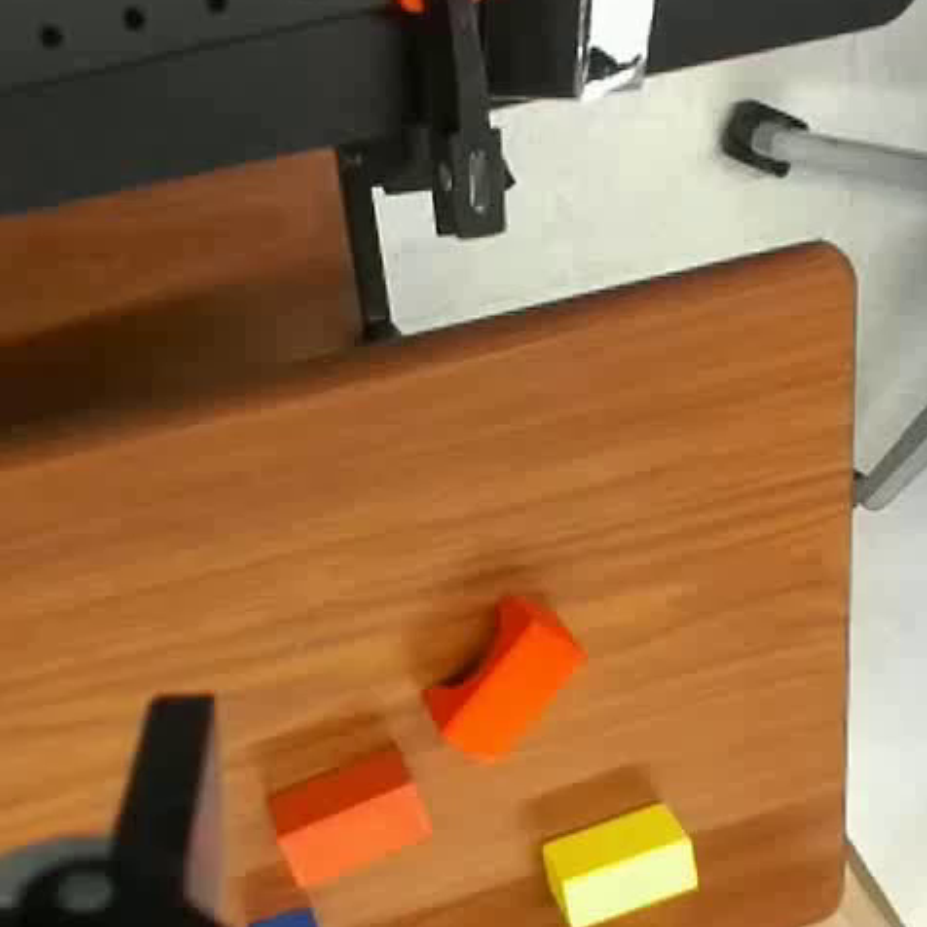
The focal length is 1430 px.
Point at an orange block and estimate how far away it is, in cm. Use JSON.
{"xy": [347, 816], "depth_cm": 58.6}
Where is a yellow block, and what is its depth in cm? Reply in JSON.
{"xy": [616, 865], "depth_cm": 63.9}
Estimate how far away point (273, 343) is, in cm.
92.7
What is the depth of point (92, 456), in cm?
51.9
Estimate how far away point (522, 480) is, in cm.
56.2
